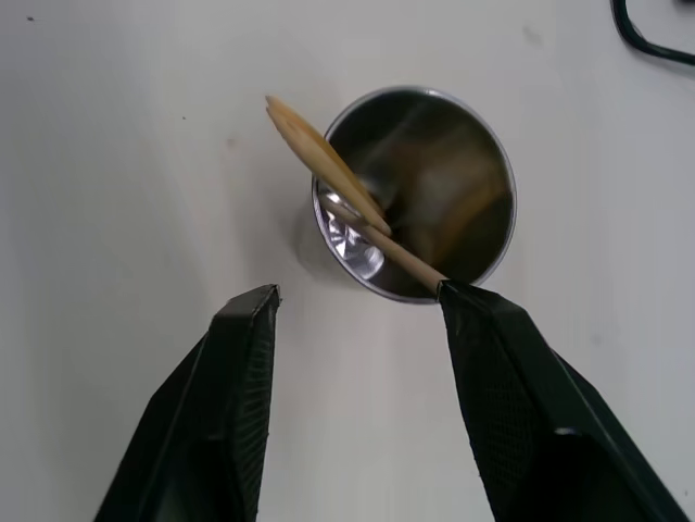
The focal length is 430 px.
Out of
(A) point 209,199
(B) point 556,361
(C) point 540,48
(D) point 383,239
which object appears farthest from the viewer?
(C) point 540,48

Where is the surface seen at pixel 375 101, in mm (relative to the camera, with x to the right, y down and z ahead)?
(12, -55, 149)

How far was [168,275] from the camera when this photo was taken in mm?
191

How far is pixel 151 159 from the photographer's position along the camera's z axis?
7.64 inches

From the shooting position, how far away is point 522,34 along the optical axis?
0.829 feet

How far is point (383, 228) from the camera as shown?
0.150 meters

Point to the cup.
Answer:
(419, 197)

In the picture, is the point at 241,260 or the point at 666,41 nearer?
the point at 241,260

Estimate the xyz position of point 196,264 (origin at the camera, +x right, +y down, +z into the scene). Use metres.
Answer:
(-0.066, 0.003, 0.194)

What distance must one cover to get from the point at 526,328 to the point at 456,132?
0.107 metres

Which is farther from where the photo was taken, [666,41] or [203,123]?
[666,41]

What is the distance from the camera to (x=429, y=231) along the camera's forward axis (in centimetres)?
18.0

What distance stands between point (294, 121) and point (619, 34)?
0.278 metres

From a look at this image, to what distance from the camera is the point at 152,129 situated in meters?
0.195

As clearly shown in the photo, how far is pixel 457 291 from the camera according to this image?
9.1 cm

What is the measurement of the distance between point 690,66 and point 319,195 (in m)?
0.308

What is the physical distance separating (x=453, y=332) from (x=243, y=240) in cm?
12.9

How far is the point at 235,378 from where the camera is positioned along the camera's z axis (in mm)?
64
